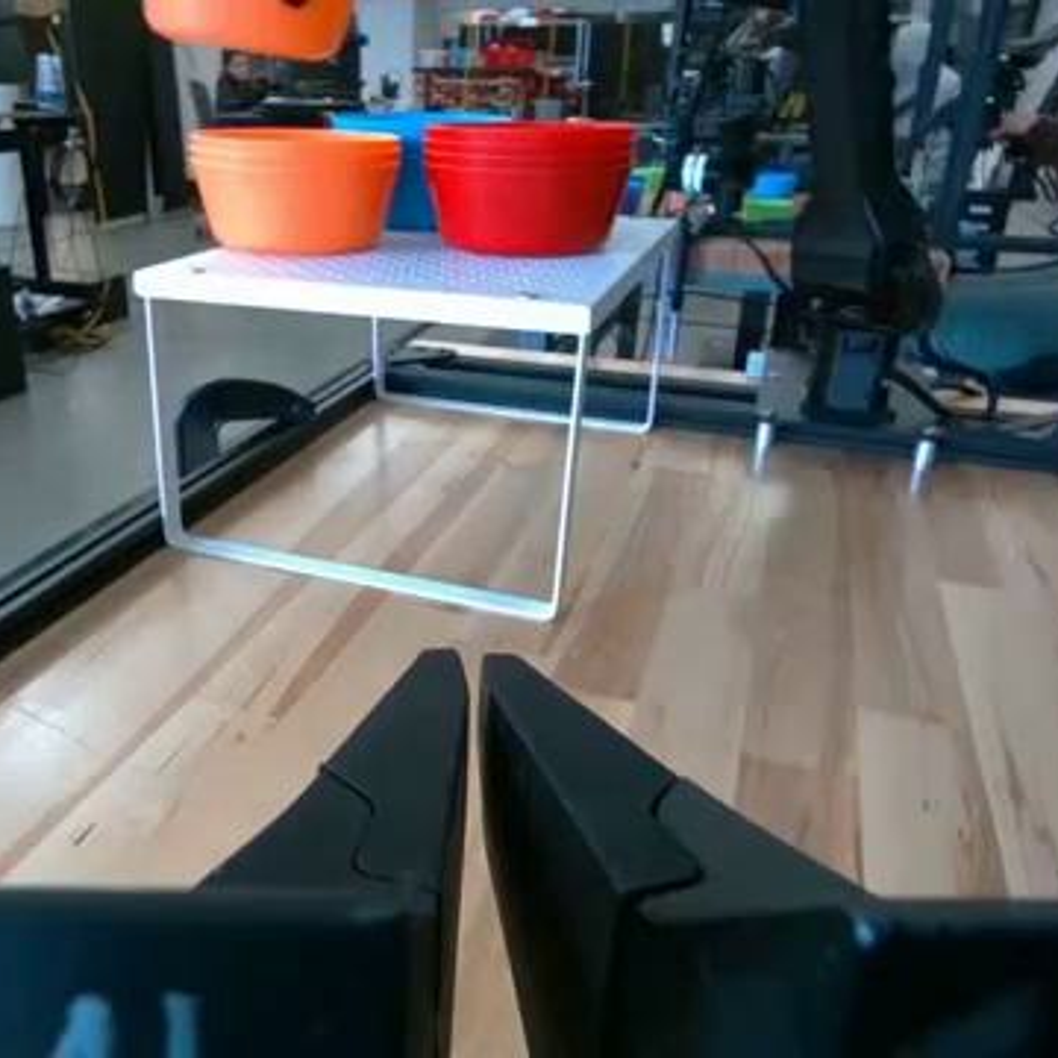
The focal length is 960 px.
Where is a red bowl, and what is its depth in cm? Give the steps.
Pixel: (542, 216)
Edges: (435, 206), (614, 211)
Apparent size = √((614 − 435)² + (211 − 206)²) = 179 px
True size ≈ 9.5 cm
Distance = focal length × true size / apparent size = 960 × 9.5 / 179 = 50.9 cm
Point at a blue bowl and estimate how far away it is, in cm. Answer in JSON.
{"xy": [409, 216], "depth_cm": 56.5}
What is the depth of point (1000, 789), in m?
0.346
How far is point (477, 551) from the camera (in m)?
0.524
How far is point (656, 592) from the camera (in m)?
0.479
